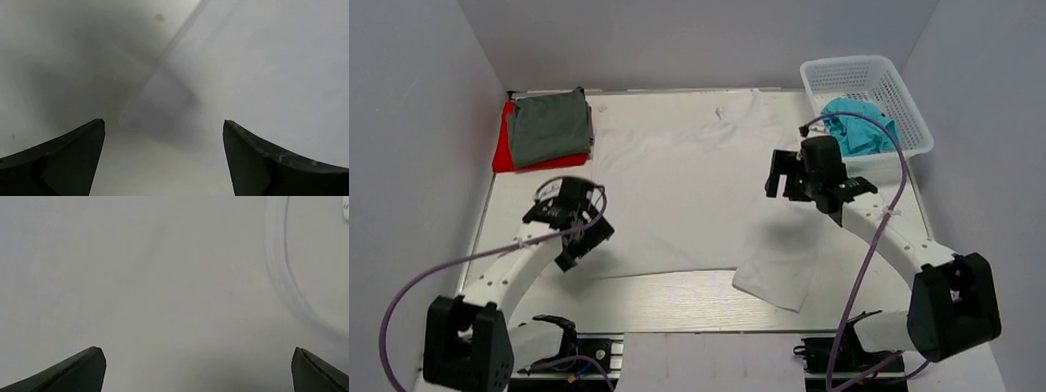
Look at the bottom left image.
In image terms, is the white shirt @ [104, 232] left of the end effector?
yep

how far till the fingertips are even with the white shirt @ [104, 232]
~13.6 centimetres

